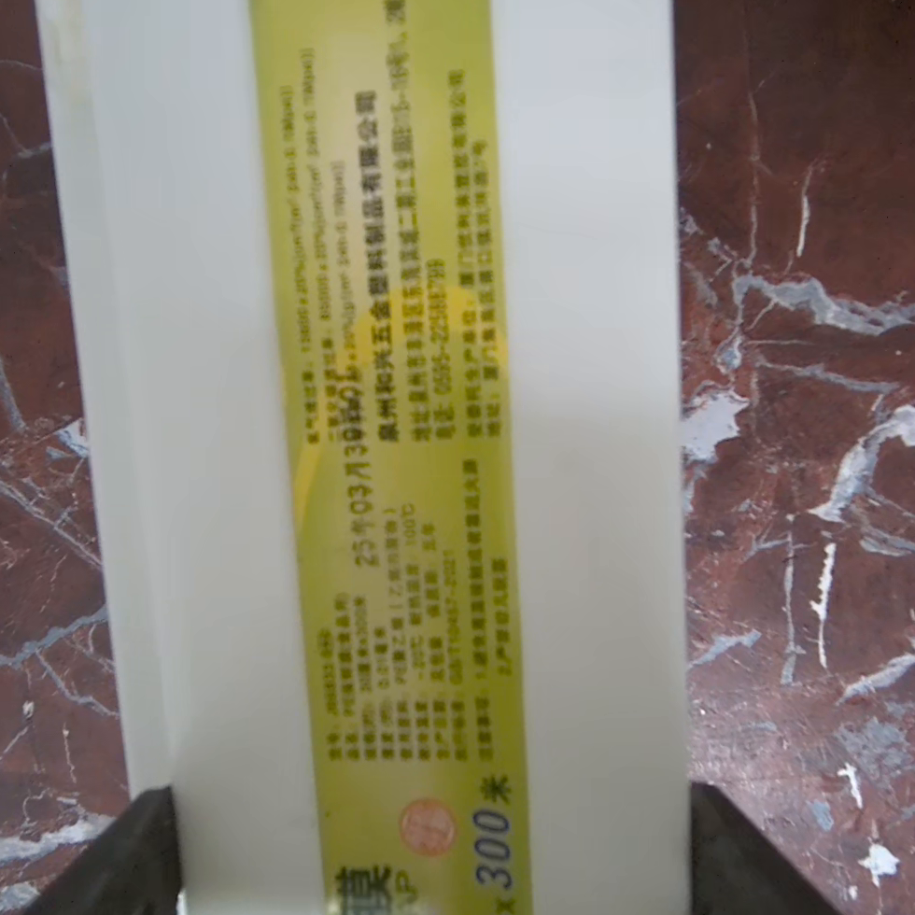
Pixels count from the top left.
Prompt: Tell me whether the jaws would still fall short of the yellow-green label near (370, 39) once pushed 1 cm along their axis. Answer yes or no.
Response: yes

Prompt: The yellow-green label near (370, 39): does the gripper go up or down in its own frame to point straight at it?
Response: up

